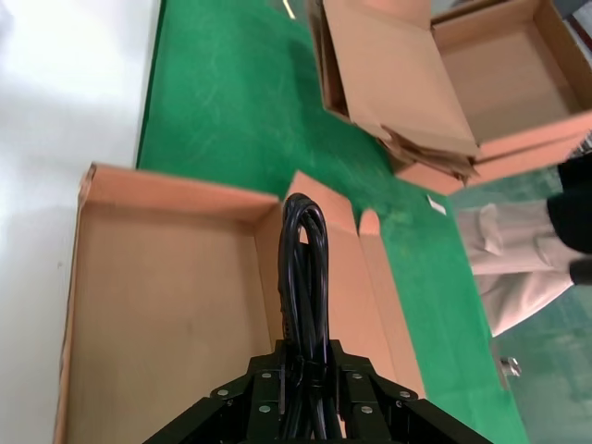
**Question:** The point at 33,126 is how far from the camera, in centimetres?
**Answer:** 32.2 centimetres

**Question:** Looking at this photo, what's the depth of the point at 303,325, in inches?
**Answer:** 6.0 inches

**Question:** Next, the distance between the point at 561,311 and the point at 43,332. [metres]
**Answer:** 3.599 metres

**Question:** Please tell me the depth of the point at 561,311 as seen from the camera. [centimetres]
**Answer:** 292.4 centimetres

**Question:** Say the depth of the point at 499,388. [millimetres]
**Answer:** 562 millimetres

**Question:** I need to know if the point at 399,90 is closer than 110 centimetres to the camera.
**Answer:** yes

